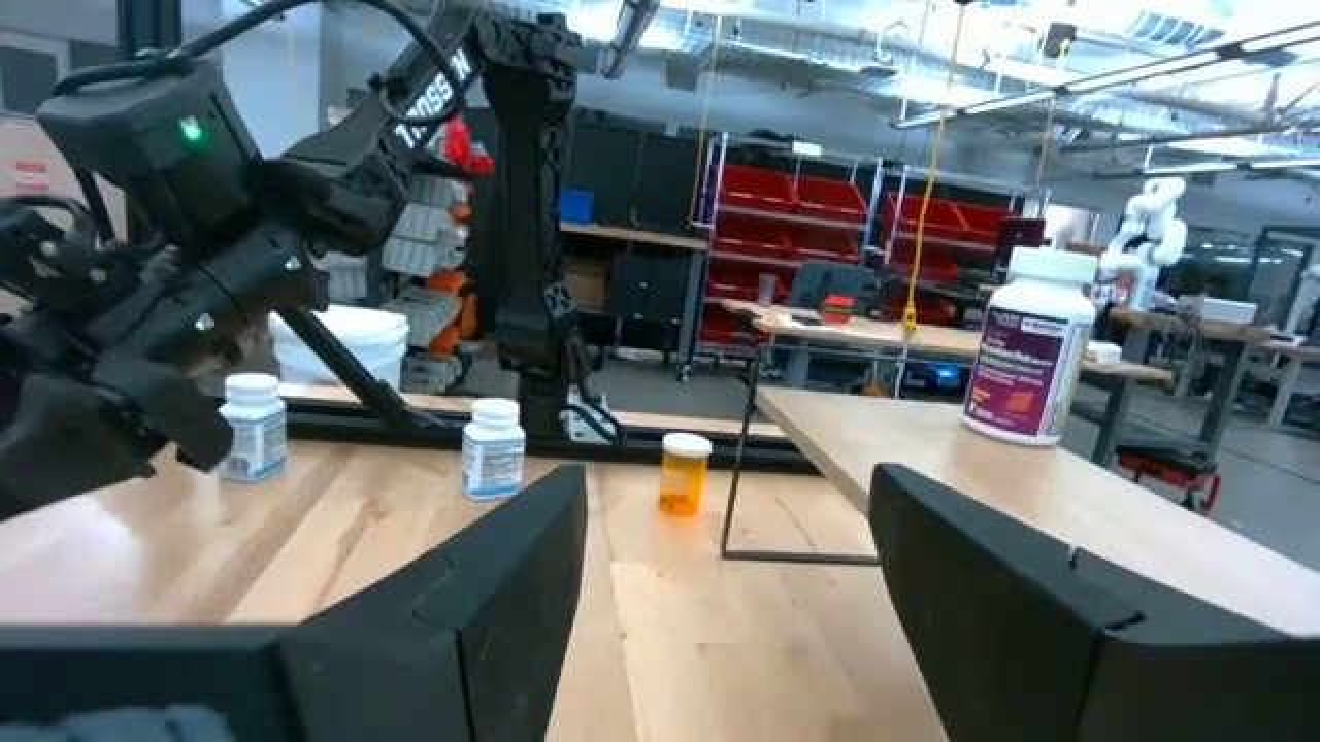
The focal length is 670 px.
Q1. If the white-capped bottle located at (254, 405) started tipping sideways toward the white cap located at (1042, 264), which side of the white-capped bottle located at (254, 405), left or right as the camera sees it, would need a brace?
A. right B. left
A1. A

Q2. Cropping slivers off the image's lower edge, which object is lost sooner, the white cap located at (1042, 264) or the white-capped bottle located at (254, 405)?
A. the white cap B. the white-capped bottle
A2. B

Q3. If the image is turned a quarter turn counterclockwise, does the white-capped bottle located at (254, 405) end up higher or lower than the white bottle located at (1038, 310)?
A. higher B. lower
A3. B

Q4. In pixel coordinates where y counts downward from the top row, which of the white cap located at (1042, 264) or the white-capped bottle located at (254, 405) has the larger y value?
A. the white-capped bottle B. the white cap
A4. A

